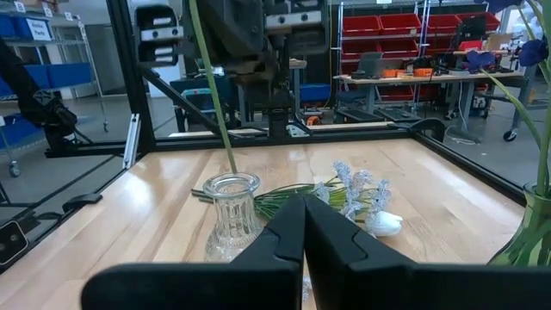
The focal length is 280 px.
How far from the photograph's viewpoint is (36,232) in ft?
1.400

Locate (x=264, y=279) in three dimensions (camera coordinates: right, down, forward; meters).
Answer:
(-0.001, 0.015, 0.034)

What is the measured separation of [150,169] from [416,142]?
0.666m

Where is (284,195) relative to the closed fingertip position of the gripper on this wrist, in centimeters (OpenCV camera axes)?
(0.4, 5.1, 38.0)

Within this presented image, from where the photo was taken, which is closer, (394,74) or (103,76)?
(394,74)

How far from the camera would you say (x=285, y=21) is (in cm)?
24.1

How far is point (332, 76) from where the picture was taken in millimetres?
3535

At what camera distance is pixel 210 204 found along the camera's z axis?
47.7 centimetres

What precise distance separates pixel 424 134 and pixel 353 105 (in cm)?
275.6

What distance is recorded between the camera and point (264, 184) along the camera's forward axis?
1.764 feet

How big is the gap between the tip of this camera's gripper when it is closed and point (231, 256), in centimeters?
16.7

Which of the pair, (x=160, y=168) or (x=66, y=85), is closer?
(x=160, y=168)

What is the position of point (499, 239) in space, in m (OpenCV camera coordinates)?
(0.287, 0.108, 0.352)

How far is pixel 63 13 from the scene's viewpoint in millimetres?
3557

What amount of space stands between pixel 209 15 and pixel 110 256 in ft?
1.092

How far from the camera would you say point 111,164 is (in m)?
0.771

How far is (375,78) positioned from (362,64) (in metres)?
0.450

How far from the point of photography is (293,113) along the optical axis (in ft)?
2.505

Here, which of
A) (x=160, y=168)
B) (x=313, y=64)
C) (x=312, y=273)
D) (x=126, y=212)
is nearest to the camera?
(x=312, y=273)

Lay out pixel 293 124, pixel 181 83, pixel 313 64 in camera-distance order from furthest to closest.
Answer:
pixel 313 64, pixel 181 83, pixel 293 124

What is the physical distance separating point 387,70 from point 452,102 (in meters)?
1.109

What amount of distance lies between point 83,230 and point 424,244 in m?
0.492

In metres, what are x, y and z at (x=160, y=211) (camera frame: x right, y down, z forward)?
(-0.194, 0.094, 0.463)

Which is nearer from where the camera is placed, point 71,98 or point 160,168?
point 160,168

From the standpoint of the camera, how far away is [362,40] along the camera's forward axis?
3519mm

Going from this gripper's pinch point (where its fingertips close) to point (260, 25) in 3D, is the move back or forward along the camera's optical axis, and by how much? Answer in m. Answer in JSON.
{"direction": "forward", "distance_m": 0.125}

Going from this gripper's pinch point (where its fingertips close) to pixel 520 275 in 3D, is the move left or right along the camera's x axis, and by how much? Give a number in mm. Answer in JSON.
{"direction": "right", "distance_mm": 20}
